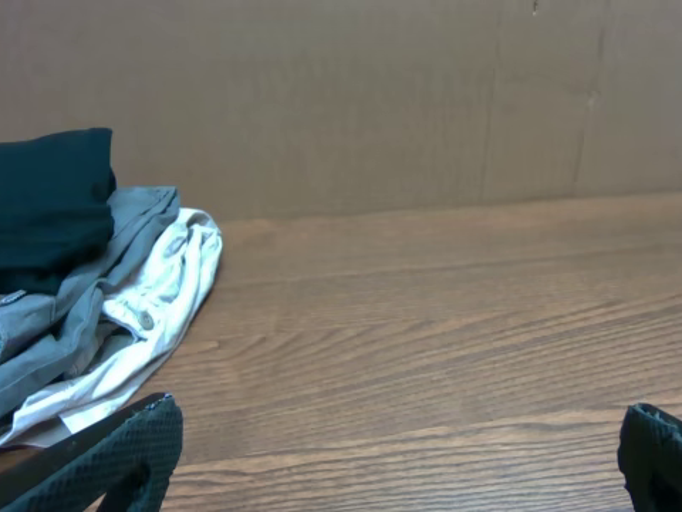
How far are the tips of the gripper jaws from the black fabric seen at (x=30, y=187) (meters)?

The distance from the fingertips to the black fabric seen at (x=30, y=187) is 0.364 m.

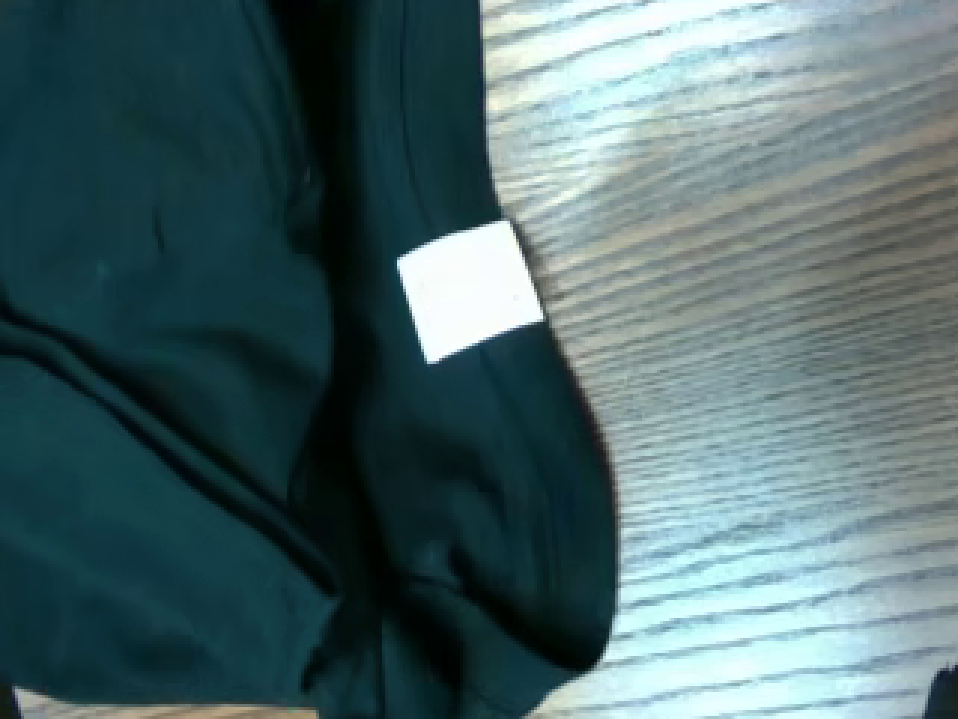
How far are the tips of the gripper jaws from the white tag (meters)?

The distance from the fingertips to the white tag is 0.145 m.

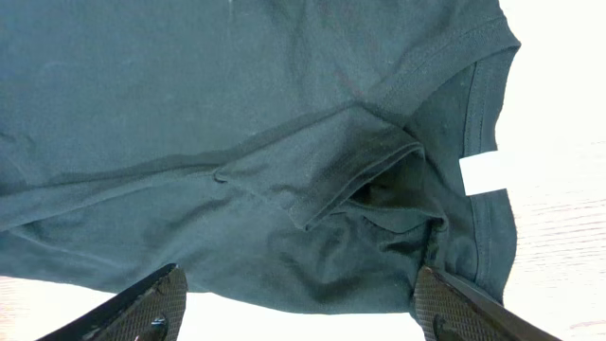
How far are the tips of the gripper jaws from the black fabric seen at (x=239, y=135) (meters)?

The distance from the fingertips to the black fabric is 0.188 m.

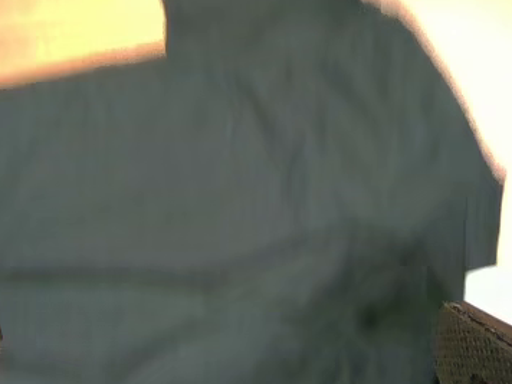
How far are the tips of the gripper jaws from the black fabric seen at (x=212, y=209) (meters)?

The distance from the fingertips to the black fabric seen at (x=212, y=209) is 0.299 m.

